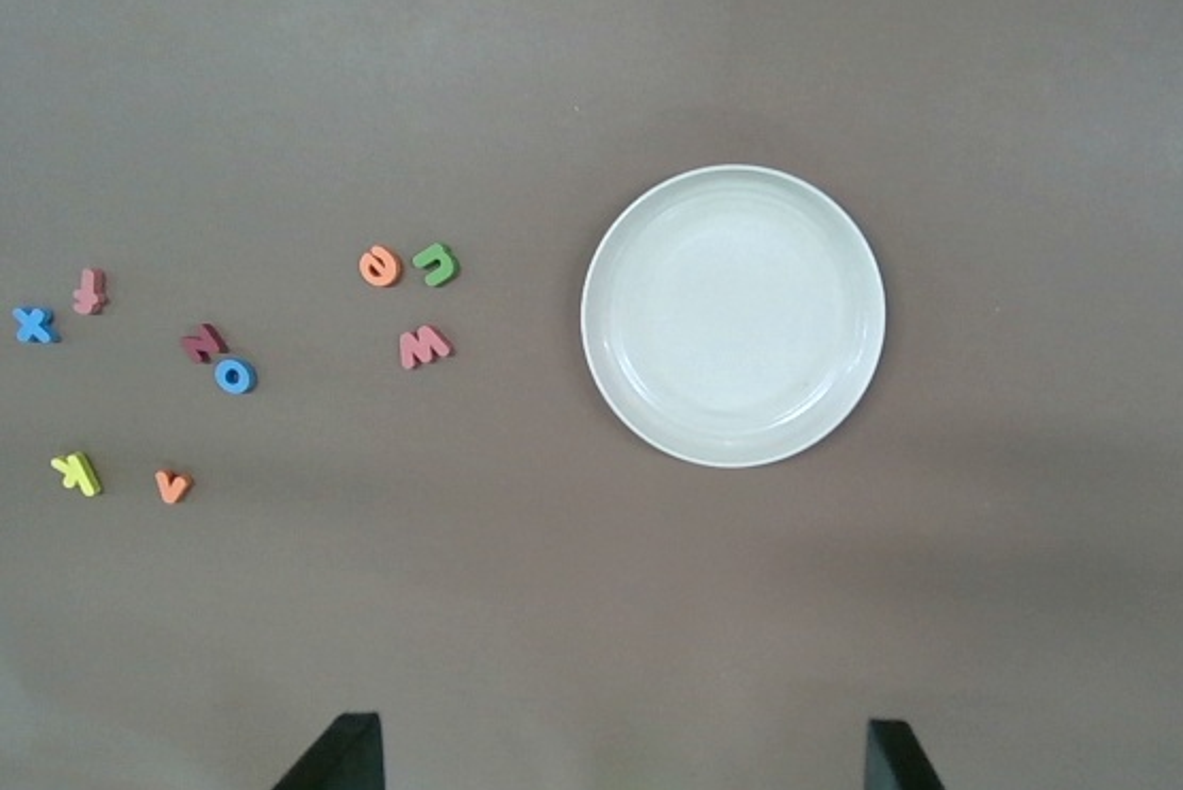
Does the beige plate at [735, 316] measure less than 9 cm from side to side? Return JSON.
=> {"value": false}
